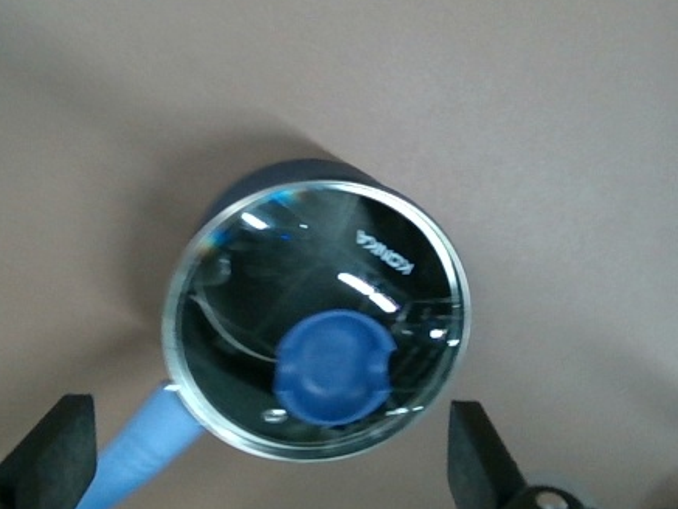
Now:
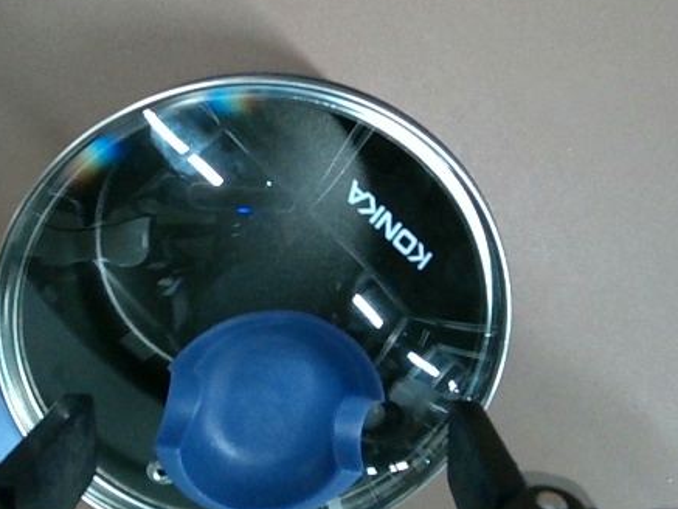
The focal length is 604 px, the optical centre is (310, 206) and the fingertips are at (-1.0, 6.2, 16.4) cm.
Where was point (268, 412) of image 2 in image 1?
[333, 366]
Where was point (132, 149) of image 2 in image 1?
[233, 233]
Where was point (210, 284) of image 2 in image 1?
[278, 301]
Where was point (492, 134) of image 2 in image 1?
[450, 172]
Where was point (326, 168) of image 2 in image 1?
[342, 221]
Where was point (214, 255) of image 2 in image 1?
[283, 283]
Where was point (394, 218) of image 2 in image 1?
[387, 247]
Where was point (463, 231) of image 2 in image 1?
[429, 249]
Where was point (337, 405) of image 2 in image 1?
[369, 356]
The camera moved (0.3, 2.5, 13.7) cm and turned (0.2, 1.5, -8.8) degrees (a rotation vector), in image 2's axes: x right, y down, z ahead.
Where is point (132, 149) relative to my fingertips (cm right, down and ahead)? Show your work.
In image 1: (233, 233)
Lens distortion: small
With the camera's turn undone = (233, 233) rotated by (-0.2, -1.5, 8.8) degrees = (214, 222)
Shift in x = 214 - 132 = 82 px
Pixels from centre = 214 - 310 = -96 px
Depth = (focal length * move right - pixels from centre * move ahead) / shift = (604 * 0.3 - (-96) * 13.7) / 82 = (181.2 - (-1315.2)) / 82 = 1496.4 / 82 = 18.2 cm
Right of the camera = (x - centre x) * depth / focal length = (132 - 310) * 18.2 / 604 = -5.4 cm
Down from the camera = (y - centre y) * depth / focal length = (149 - 206) * 18.2 / 604 = -1.7 cm
From the fingertips = (right, down, depth) - fingertips = (-5.4, -1.7, 18.2) - (-1.0, 6.2, 16.4) = (-4.4, -7.9, 1.8) cm
If I closed now, would that point be between the fingertips? no
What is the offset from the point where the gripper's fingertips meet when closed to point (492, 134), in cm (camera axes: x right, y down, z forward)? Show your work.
In image 1: (450, 172)
Lens distortion: small
With the camera's turn undone = (450, 172) rotated by (-0.2, -1.5, 8.8) degrees = (437, 195)
Shift in y = 195 - 134 = 61 px
Pixels from centre = 195 - 206 = -11 px
Depth = (focal length * move down - pixels from centre * move ahead) / shift = (604 * 2.5 - (-11) * 13.7) / 61 = (1510 - (-150.7)) / 61 = 1660.7 / 61 = 27.2 cm
Right of the camera = (x - centre x) * depth / focal length = (492 - 310) * 27.2 / 604 = 8.2 cm
Down from the camera = (y - centre y) * depth / focal length = (134 - 206) * 27.2 / 604 = -3.2 cm
From the fingertips = (right, down, depth) - fingertips = (8.2, -3.2, 27.2) - (-1.0, 6.2, 16.4) = (9.2, -9.4, 10.8) cm
If I closed now, would that point be between the fingertips? no
